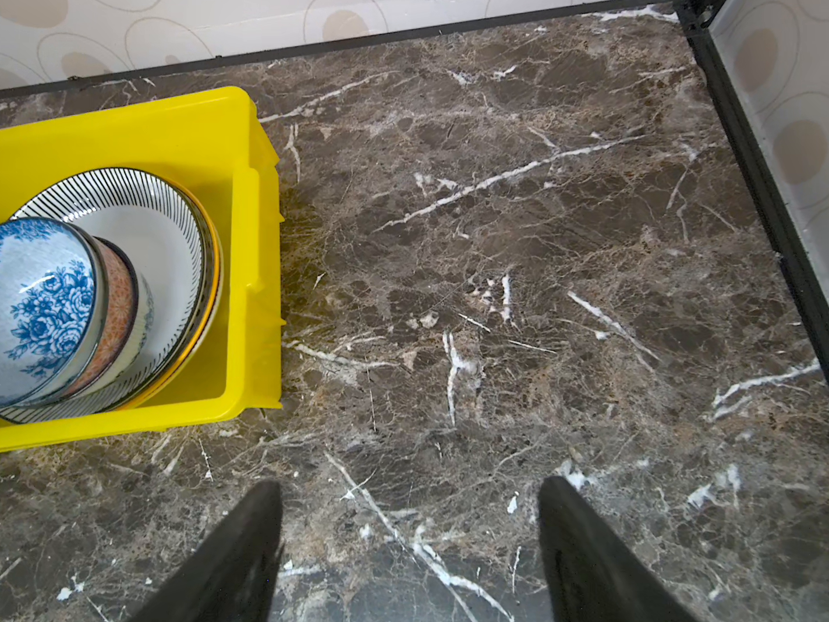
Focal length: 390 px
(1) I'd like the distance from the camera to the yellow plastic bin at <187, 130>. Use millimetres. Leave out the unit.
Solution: 338
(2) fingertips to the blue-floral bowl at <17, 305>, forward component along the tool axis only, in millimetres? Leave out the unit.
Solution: 189
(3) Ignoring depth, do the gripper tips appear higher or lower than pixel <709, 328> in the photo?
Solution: lower
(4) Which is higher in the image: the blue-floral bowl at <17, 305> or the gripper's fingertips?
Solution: the blue-floral bowl at <17, 305>
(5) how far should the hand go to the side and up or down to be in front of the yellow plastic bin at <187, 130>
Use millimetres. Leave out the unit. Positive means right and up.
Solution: -188, 40
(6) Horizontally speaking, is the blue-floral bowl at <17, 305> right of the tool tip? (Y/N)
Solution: N
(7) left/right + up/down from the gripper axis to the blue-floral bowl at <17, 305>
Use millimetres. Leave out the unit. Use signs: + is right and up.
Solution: -285, -60
